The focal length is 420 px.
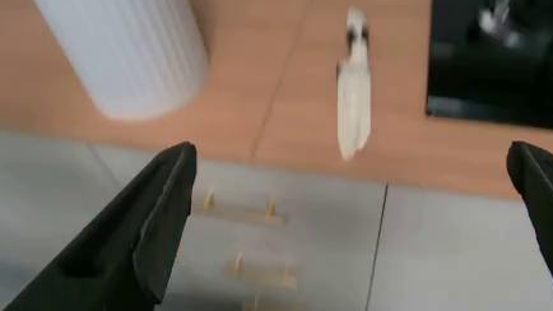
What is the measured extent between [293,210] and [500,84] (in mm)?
325

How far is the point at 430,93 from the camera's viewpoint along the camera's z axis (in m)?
0.493

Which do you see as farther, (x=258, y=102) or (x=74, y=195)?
(x=74, y=195)

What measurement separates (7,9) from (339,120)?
605 mm

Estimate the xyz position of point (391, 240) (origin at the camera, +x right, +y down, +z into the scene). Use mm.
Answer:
(176, 129, 609)

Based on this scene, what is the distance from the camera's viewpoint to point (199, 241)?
2.658 feet

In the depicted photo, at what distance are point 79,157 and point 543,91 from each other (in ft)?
2.028

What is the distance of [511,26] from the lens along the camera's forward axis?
0.546 m

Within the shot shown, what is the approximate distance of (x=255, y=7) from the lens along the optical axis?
648mm

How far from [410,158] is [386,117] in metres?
0.063

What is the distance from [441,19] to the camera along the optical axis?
0.573m

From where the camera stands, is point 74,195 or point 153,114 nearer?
point 153,114

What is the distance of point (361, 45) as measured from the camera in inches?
21.59

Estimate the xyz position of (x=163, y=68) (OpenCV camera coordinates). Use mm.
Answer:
(-133, -104, 508)

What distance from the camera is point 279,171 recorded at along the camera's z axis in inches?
18.90

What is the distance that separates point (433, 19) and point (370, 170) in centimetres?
27.9

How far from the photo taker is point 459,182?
426 millimetres

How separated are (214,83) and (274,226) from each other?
0.247 m

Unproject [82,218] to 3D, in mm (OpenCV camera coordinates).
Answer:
(-383, 126, 860)

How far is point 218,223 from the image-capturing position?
0.706m
